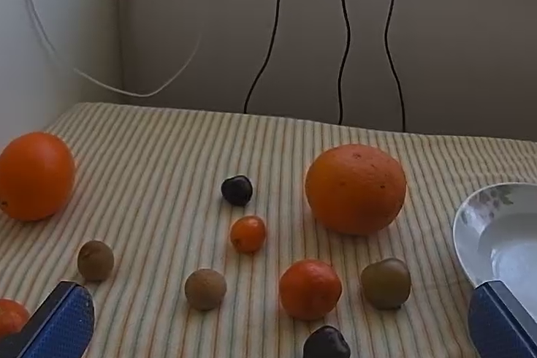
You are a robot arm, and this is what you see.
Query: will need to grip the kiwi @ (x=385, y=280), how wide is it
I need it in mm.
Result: 31
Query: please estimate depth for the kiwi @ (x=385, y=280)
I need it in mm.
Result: 268
